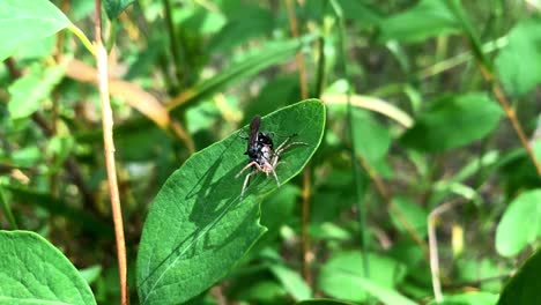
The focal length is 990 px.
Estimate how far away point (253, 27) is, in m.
0.33
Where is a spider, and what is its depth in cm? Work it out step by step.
Position in the image: (262, 153)
Endpoints: (243, 196), (269, 133)
Span in the image = √((269 − 243)² + (196 − 133)²) = 68 px
Physical span ≈ 1.4 cm
Depth = focal length × physical span ÷ span in the image = 990 × 1.4 ÷ 68 = 20.4 cm
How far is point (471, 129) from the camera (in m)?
0.30
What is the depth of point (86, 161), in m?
0.35
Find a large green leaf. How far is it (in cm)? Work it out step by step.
Position in the image: (453, 123)
Endpoints: (401, 140), (498, 106)
Span in the image = √((498 − 401)² + (140 − 106)²) = 103 px
Physical span ≈ 3.2 cm
Depth = focal length × physical span ÷ span in the image = 990 × 3.2 ÷ 103 = 30.8 cm
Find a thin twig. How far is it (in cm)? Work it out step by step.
Position in the image: (305, 225)
Endpoints: (306, 165), (309, 284)
Span in the image = √((309 − 306)² + (284 − 165)²) = 119 px
Physical span ≈ 3.8 cm
Depth = focal length × physical span ÷ span in the image = 990 × 3.8 ÷ 119 = 31.6 cm
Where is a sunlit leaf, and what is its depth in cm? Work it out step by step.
Position in the image: (32, 90)
Endpoints: (9, 112), (65, 65)
Span in the image = √((65 − 9)² + (112 − 65)²) = 73 px
Physical span ≈ 2.1 cm
Depth = focal length × physical span ÷ span in the image = 990 × 2.1 ÷ 73 = 28.5 cm
